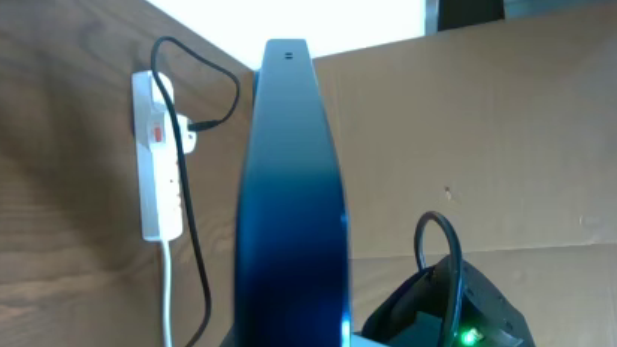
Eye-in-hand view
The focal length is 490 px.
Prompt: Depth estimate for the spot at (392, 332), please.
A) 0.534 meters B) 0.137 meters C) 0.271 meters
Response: C) 0.271 meters

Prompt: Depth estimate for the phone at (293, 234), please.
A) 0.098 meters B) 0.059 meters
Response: B) 0.059 meters

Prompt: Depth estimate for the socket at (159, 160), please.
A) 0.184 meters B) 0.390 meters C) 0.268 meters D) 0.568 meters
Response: D) 0.568 meters

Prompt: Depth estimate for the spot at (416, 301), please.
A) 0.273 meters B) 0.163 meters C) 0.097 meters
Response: A) 0.273 meters

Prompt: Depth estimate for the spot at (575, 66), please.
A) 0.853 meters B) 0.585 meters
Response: A) 0.853 meters

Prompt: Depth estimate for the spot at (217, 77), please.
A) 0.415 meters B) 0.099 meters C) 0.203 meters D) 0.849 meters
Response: D) 0.849 meters

